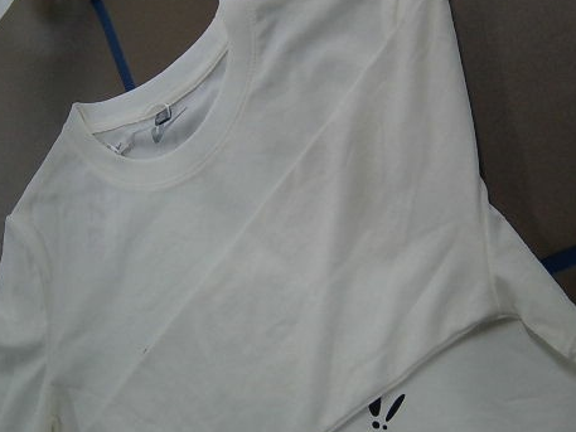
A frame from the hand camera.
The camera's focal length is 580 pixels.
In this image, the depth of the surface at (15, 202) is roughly 54.7 centimetres.
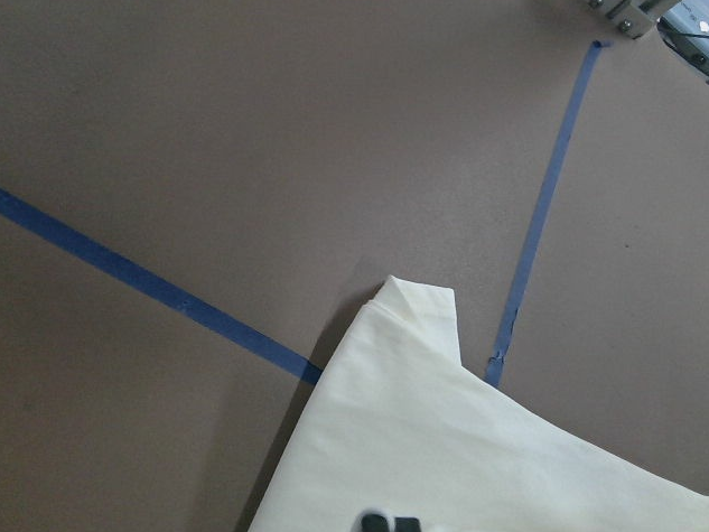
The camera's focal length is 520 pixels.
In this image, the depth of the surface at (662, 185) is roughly 39.6 centimetres.
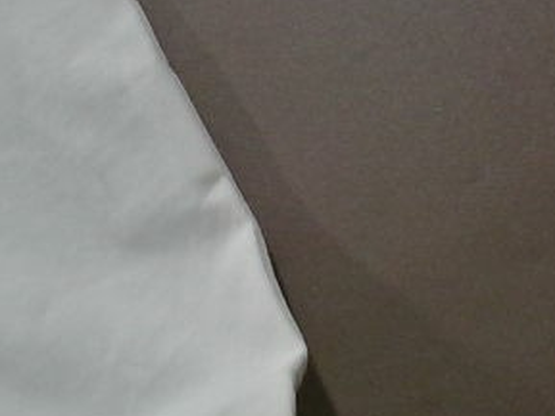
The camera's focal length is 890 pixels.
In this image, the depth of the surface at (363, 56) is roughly 22.7 centimetres.
